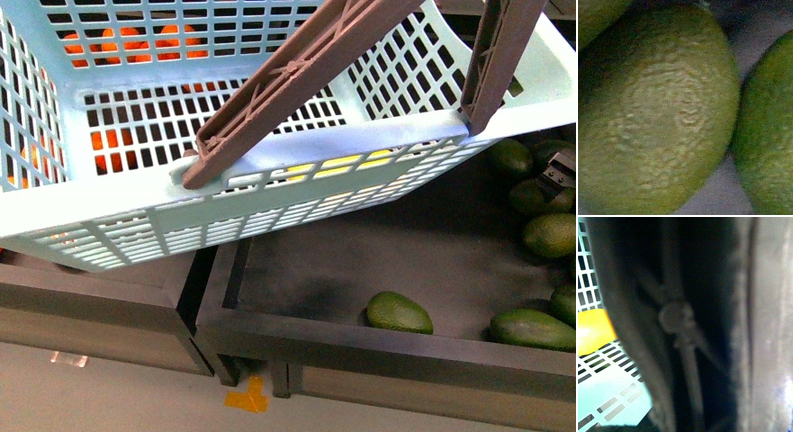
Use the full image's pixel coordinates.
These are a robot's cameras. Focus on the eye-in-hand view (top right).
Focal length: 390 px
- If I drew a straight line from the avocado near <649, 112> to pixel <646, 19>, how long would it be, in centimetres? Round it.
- 4 centimetres
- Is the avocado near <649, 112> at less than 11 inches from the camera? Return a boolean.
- true
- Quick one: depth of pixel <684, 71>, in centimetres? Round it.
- 14 centimetres
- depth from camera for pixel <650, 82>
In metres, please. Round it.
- 0.13 metres
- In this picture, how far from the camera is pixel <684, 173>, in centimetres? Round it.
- 14 centimetres
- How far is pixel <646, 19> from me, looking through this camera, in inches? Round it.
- 6 inches
